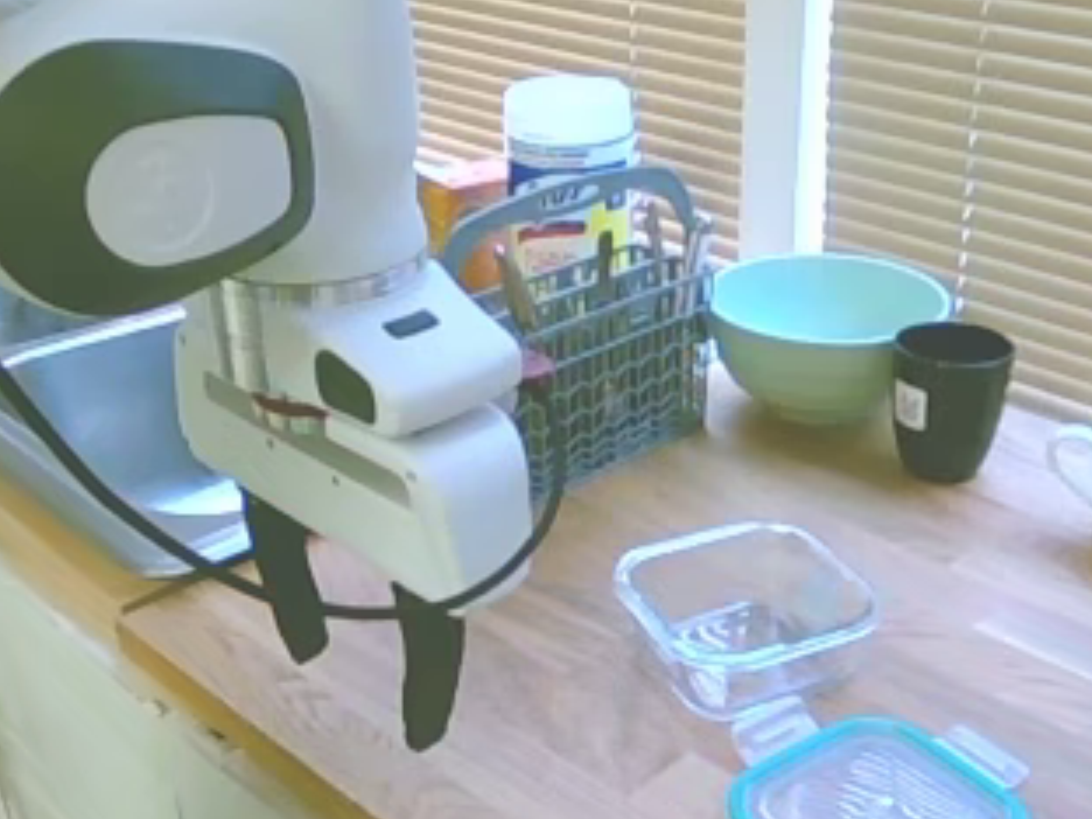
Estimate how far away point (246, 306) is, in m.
0.500
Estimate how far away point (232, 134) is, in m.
0.420
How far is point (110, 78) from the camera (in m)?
0.394
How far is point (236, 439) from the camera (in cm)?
59.6
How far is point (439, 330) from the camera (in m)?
0.507
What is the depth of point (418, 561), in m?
0.533
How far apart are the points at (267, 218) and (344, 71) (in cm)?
6.2
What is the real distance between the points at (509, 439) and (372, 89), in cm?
13.3
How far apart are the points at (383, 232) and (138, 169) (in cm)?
10.9
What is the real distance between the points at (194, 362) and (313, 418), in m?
0.097
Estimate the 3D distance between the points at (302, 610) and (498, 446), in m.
0.187
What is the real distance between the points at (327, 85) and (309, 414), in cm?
13.1
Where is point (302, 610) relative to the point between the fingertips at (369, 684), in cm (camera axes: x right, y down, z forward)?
-3.3, -3.4, 0.6
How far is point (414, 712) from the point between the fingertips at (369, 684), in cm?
5.3
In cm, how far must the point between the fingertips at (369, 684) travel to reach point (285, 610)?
5.3
